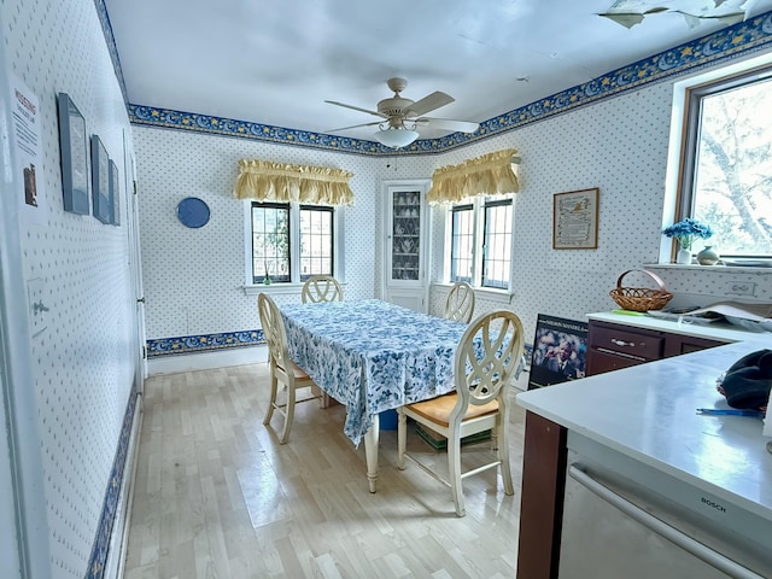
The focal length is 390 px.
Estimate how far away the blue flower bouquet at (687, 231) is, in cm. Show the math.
Opposite edges: (662, 231), (712, 234)
Actual size ≈ 33.0 cm
Size in the image = sqrt((712 - 662)^2 + (234 - 231)^2) = 50 px
Depth = focal length * actual size / size in the image = 390 * 33.0 / 50 = 257.4 cm
